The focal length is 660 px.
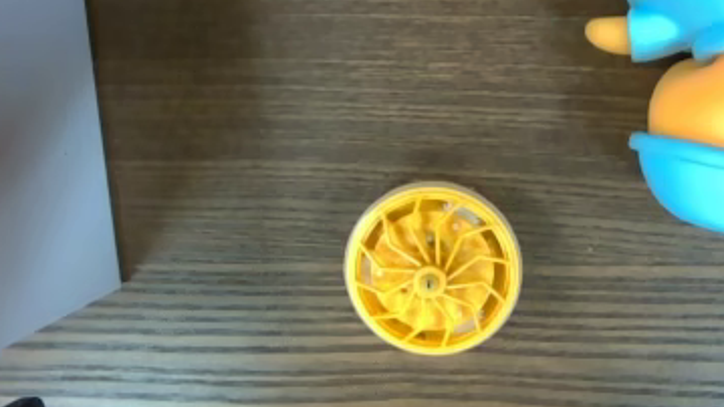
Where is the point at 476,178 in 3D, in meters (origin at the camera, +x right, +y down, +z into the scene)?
(0.037, -0.008, 0.206)

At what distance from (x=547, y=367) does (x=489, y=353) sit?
19mm

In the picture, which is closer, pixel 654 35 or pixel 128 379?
pixel 654 35

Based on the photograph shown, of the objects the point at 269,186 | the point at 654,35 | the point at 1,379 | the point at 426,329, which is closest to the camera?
the point at 654,35

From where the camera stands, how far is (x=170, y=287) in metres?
0.227

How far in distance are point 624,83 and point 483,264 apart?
0.071m

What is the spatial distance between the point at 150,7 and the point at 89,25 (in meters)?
0.022

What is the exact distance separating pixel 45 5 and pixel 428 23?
0.114 metres

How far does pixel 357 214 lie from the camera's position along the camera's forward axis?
0.701 ft

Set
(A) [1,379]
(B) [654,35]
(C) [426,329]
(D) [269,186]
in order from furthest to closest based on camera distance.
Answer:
(A) [1,379]
(D) [269,186]
(C) [426,329]
(B) [654,35]

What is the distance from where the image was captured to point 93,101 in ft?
0.714

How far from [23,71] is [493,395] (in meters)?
0.173

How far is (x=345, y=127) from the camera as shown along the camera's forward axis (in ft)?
0.691

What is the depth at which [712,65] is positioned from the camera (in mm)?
158

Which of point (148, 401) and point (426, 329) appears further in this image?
point (148, 401)

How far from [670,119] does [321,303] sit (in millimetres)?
121

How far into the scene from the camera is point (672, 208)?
0.170m

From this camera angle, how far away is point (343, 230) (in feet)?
0.706

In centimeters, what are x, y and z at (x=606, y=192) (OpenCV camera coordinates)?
(7.6, -0.3, 20.1)

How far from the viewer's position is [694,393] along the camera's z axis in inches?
8.09

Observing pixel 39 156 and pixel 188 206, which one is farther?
pixel 188 206

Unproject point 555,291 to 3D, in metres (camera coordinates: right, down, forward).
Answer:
(0.062, 0.028, 0.208)

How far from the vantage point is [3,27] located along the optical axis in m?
0.174
